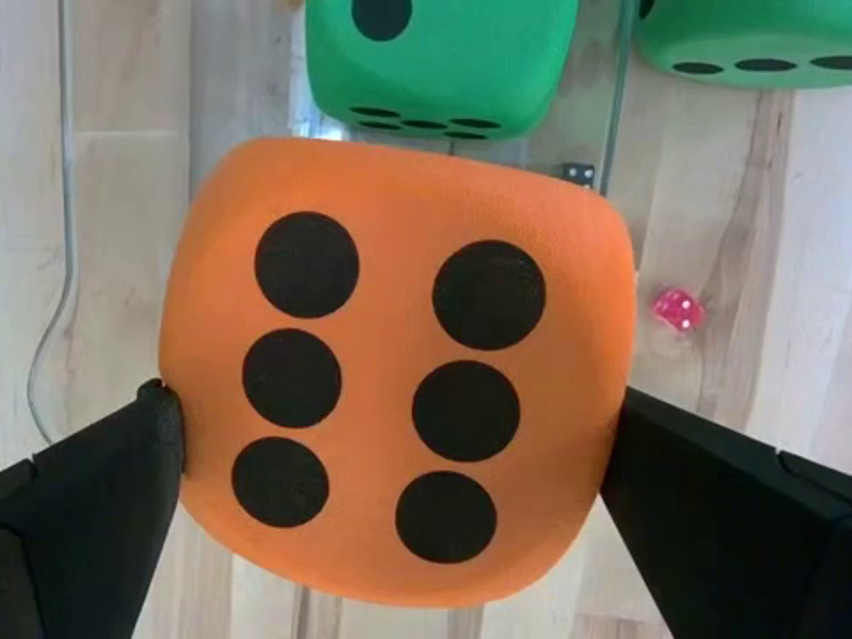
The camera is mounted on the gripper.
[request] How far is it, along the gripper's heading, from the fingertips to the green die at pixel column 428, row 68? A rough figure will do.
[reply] The forward offset of the green die at pixel column 428, row 68 from the gripper's fingertips along the gripper's pointing direction is 84 millimetres.
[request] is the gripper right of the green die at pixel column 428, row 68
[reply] No.
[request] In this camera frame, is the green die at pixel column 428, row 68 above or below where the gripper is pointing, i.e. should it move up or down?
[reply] From the wrist cam's viewpoint, getting the tool on the green die at pixel column 428, row 68 means going up.
